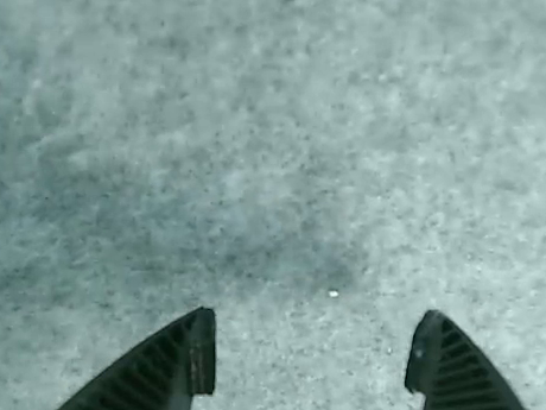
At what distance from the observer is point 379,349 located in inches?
5.69

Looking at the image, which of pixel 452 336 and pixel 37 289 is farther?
pixel 37 289

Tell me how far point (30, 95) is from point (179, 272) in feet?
0.183

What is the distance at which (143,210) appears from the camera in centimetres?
13.4

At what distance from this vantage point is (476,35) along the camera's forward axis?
128 mm

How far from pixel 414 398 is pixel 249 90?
9.4 cm

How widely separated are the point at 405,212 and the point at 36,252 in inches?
3.72

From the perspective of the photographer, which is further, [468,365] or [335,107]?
[335,107]

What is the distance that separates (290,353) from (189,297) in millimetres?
31

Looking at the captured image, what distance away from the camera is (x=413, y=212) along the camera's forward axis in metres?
0.137

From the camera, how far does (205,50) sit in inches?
4.95

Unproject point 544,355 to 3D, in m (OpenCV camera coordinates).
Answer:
(0.074, 0.041, 0.148)

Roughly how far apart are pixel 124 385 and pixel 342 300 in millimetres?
65

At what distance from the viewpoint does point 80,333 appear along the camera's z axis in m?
0.140

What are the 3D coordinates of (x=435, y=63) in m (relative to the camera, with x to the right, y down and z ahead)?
(0.038, -0.033, 0.129)

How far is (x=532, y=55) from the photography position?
13.0 centimetres

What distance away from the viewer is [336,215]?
0.136 meters

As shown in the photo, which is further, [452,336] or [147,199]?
[147,199]

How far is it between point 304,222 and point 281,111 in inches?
1.12

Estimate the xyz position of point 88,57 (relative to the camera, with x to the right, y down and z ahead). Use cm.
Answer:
(-4.3, -3.4, 12.5)

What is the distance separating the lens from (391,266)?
5.50 inches
